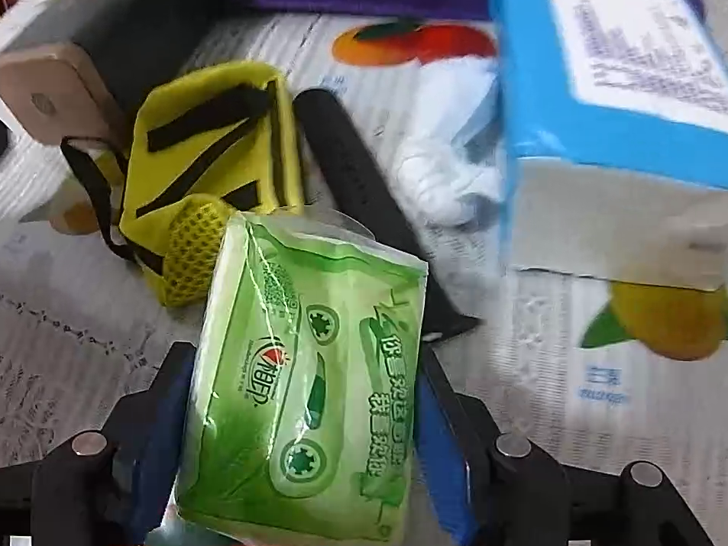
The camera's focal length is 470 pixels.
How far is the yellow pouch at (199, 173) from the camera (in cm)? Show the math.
Physical size ~ 9.4 cm
Edge pixels: (115, 252), (287, 92)
Size in pixels = sqrt((287 - 115)**2 + (252 - 92)**2) = 235 px
Distance = focal length * physical size / size in pixels = 470 * 9.4 / 235 = 18.8 cm
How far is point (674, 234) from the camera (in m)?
0.10
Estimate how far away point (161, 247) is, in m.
0.15
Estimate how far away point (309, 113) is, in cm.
20.4
